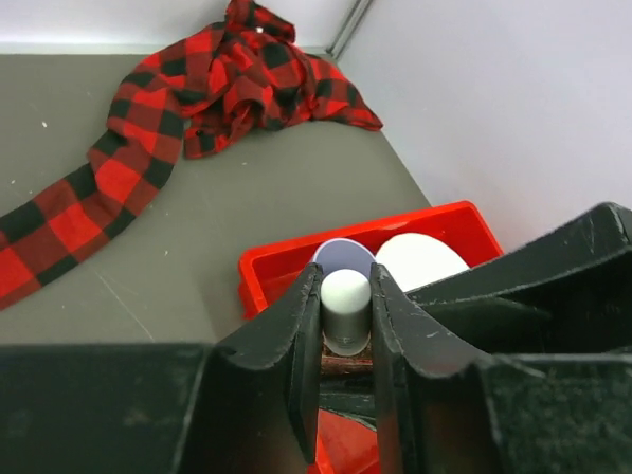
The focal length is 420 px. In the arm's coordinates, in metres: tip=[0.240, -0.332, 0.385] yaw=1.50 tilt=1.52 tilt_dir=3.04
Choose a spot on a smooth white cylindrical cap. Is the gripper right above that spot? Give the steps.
Smooth white cylindrical cap: pixel (344, 289)
Spot straight below the gripper: (173, 432)
Gap right in the image ~ -0.011 m, after correcting for the viewing angle (in raw pixels, the point is right of the landing spot)
Gap up in the image ~ -0.018 m, after correcting for the viewing angle (in raw pixels, the point is above the landing spot)
Image right, in the arm's axes = (cos(yaw), sin(yaw)) = (cos(1.50), sin(1.50)) = (0.071, 0.997)
Image up, in the arm's axes = (-sin(yaw), cos(yaw)) = (-0.997, 0.071)
Move = gap right * image right + gap up * image up = -0.011 * (0.071, 0.997) + (-0.018) * (-0.997, 0.071) = (0.017, -0.012) m
Target = tip + move = (0.240, -0.332) + (0.017, -0.012) = (0.257, -0.344) m
Distance to move = sqrt(0.017**2 + (-0.012)**2) = 0.021 m
Lined up (within 0.02 m)? 0.021 >= 0.02, so no
